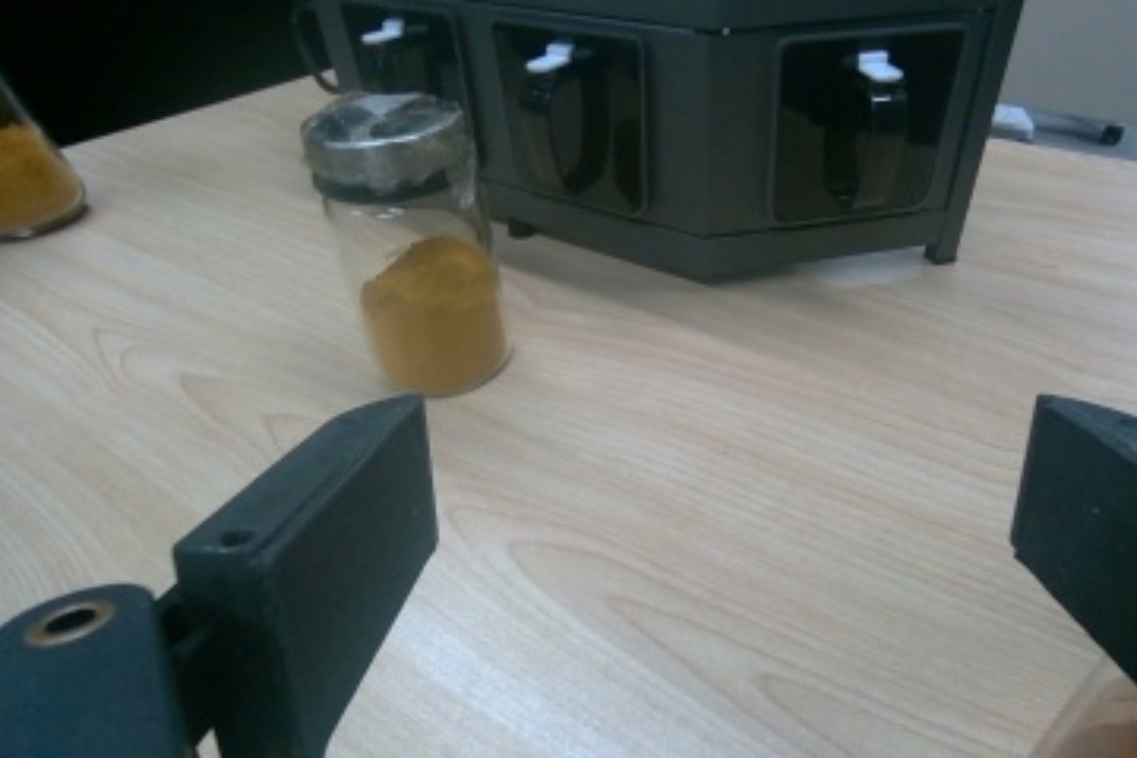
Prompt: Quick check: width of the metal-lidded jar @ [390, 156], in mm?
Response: 55 millimetres

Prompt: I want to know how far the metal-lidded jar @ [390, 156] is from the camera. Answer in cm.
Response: 22.5 centimetres

